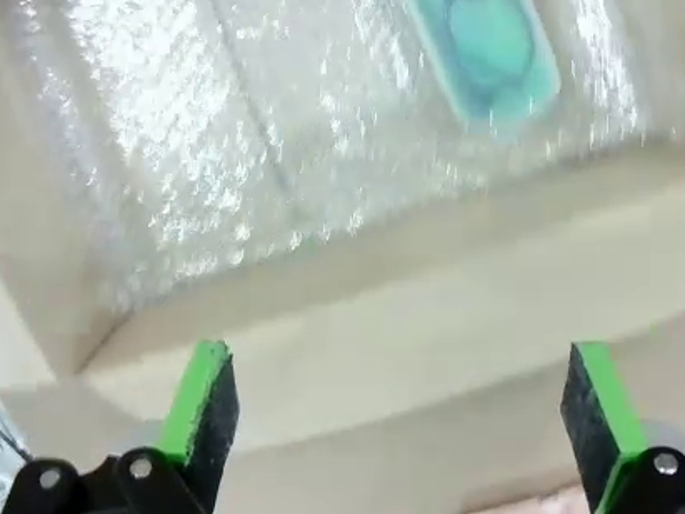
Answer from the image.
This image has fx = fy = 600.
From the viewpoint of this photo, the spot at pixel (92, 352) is 0.324m away.
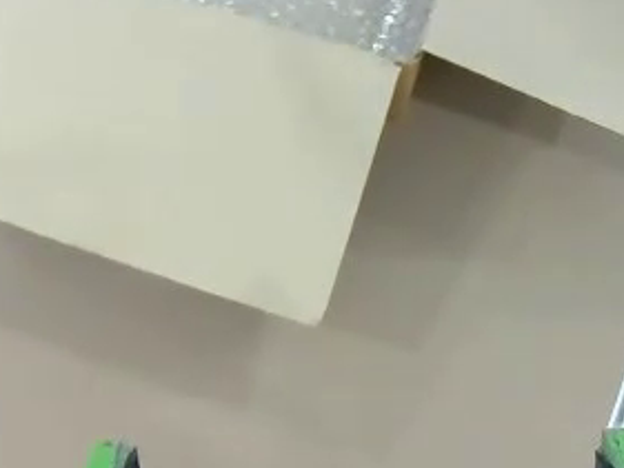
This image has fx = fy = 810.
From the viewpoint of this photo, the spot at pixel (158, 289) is 0.453m away.
